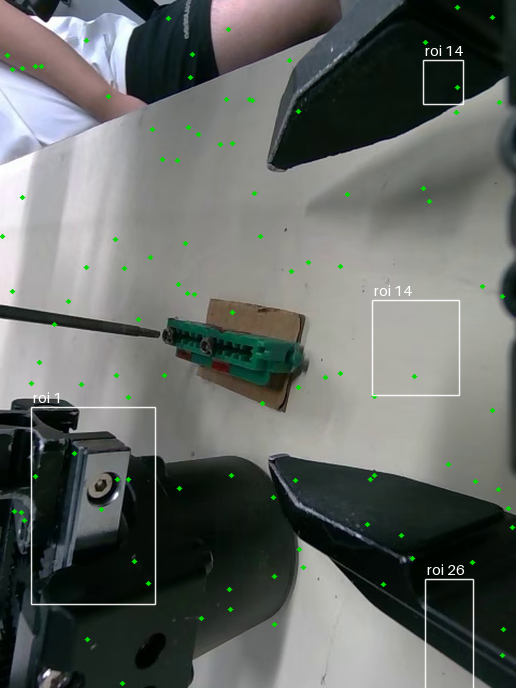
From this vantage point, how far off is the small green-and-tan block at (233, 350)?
The picture puts the small green-and-tan block at (233, 350) at a depth of 125 millimeters.
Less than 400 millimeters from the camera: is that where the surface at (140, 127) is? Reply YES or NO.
YES.
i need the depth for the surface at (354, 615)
From the lens, the surface at (354, 615) is about 102 millimeters away.
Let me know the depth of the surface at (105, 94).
Relative to the camera, the surface at (105, 94) sits at a depth of 717 millimeters.
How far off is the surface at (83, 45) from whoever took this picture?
The z-distance from the camera to the surface at (83, 45) is 731 millimeters.
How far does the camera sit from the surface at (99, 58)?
Seen from the camera, the surface at (99, 58) lies at a depth of 730 millimeters.
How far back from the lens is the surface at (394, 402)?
The range from the camera to the surface at (394, 402) is 101 millimeters.
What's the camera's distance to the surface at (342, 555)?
The surface at (342, 555) is at a depth of 65 millimeters.
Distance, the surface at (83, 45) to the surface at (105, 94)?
The surface at (105, 94) lies at a distance from the surface at (83, 45) of about 104 millimeters.
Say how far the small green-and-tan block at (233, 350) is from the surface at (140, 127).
Measured point to point, the small green-and-tan block at (233, 350) and the surface at (140, 127) are 145 millimeters apart.
